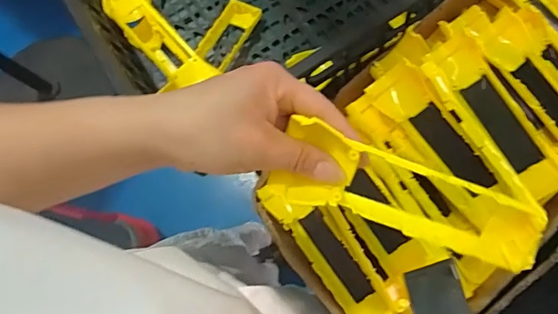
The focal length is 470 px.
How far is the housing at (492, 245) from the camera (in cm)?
28.3
